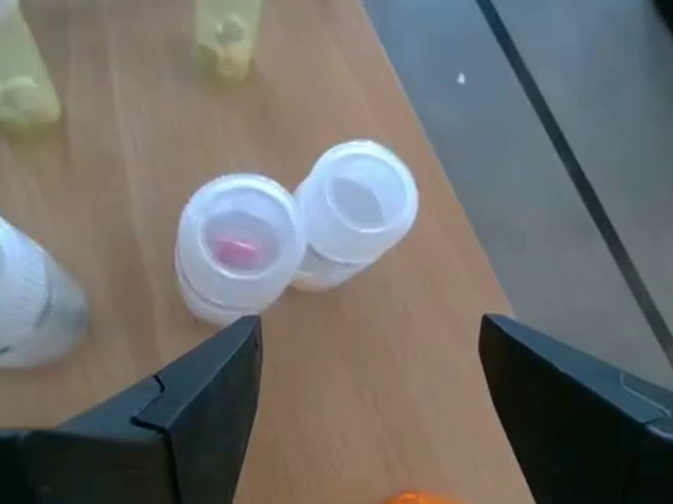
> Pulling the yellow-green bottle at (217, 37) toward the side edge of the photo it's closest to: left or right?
Left
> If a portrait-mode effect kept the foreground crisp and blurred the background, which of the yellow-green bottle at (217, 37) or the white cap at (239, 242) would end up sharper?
The white cap
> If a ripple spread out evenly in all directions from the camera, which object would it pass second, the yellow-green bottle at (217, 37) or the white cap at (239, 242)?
The yellow-green bottle
